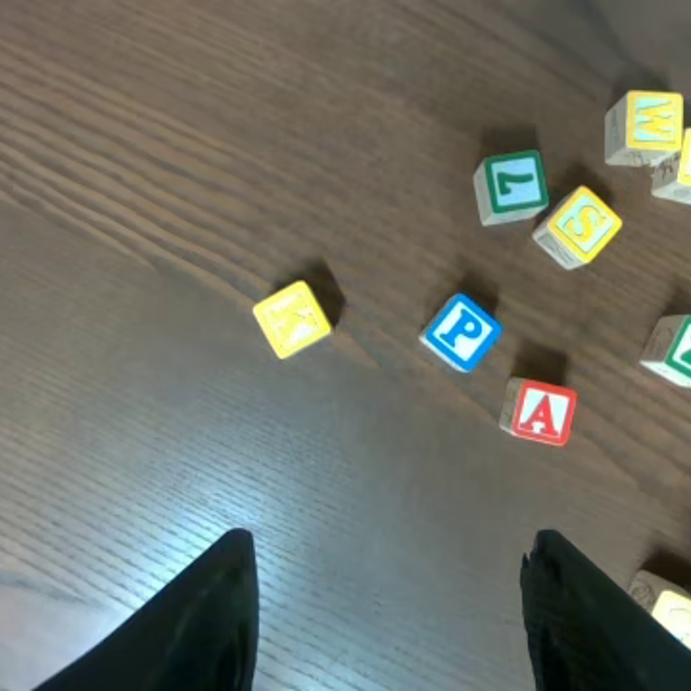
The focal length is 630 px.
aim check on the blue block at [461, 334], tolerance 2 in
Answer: No.
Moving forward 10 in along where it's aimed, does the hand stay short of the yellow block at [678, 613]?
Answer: No.
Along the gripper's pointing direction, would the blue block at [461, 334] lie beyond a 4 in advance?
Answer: Yes.
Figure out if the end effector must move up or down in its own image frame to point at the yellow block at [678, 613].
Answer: down
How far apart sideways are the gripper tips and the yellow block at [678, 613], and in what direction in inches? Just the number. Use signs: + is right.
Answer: +6.0
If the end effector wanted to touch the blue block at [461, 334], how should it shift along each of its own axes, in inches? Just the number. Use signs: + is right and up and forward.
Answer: [+1.5, -2.5, +8.6]
